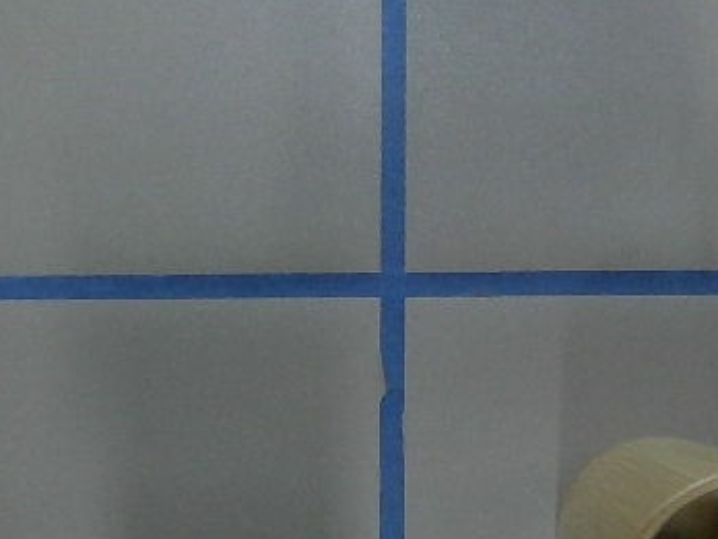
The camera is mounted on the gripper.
### From the camera, how far is the point at (x=564, y=100)? Measure in centimetres. Digits only.
38.8

### Is the gap between the camera and the point at (x=75, y=52) smaller than 60 cm?
yes

### What's the distance to the point at (x=161, y=451) from the camera position? Measure in centimetres. Digits only.
39.3

### Could you estimate how far the point at (x=475, y=455) is from the camera? Measure in centimetres. Digits only.
38.0

### Quick one: depth of the point at (x=104, y=242)? Measure in centimetres. Digits only.
40.1

### So how far away from us is the point at (x=98, y=506) in this picture? Measure in centimetres. Digits only.
39.4

